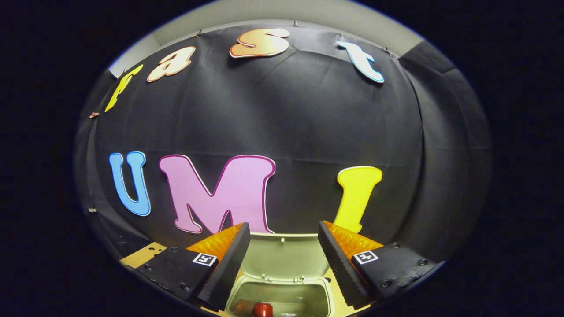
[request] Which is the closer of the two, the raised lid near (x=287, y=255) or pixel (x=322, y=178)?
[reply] Should be the raised lid near (x=287, y=255).
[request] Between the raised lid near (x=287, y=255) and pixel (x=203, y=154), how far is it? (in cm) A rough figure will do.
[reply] Somewhere around 31 cm.
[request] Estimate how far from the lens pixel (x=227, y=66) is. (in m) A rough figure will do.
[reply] Depth: 0.30 m.
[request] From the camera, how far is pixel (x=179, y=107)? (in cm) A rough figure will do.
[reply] Close to 29 cm.
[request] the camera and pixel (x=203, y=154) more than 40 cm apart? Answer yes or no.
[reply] No
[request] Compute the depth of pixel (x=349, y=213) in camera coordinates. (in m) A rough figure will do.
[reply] I'd estimate 0.37 m.
